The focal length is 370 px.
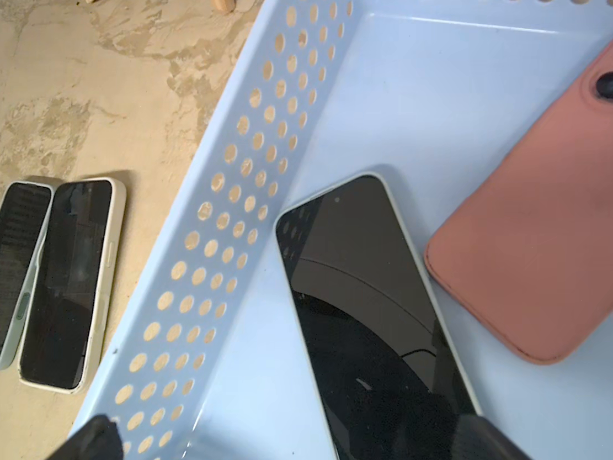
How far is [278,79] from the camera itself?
0.200m

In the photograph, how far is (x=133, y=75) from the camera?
336 mm

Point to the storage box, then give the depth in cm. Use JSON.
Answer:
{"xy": [249, 158], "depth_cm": 19.8}

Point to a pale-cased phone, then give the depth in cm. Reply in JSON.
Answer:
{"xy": [376, 337], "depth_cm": 19.6}

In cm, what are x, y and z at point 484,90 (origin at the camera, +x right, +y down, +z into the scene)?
(10.1, -7.4, 21.8)

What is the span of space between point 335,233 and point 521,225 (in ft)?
0.303

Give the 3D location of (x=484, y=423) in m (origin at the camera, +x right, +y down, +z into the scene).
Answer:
(0.043, 0.043, 0.092)

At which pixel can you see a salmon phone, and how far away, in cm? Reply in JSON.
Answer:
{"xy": [611, 199], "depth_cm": 17.7}

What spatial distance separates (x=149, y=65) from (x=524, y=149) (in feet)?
1.006

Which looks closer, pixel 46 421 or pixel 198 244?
pixel 198 244

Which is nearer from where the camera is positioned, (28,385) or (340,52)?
(340,52)

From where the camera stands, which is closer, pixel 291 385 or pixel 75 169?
pixel 291 385

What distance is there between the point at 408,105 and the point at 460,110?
0.099ft

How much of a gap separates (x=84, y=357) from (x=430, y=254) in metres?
0.247

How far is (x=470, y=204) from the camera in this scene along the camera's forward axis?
0.197 metres

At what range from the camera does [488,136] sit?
21.1 centimetres

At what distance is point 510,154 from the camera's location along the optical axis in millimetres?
196

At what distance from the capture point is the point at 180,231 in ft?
0.568

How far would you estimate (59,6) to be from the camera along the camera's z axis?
16.21 inches

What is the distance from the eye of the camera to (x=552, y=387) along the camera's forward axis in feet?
0.574
